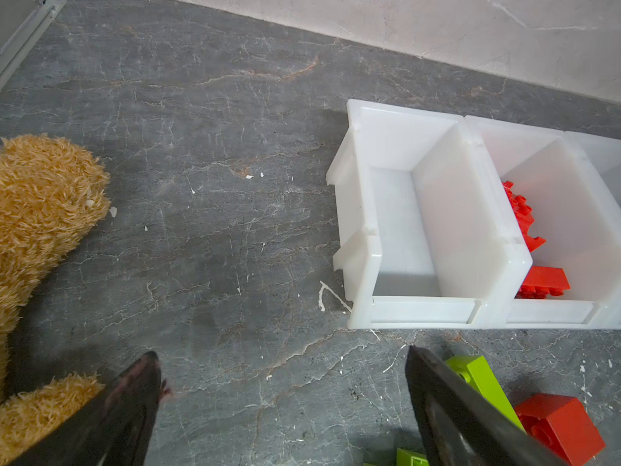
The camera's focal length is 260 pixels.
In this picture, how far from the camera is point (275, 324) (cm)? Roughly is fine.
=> 22
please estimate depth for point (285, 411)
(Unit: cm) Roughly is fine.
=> 20
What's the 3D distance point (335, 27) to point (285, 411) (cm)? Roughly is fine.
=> 49
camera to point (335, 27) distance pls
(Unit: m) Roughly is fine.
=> 0.41
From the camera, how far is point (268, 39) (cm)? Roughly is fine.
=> 36
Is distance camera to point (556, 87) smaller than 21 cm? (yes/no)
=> no
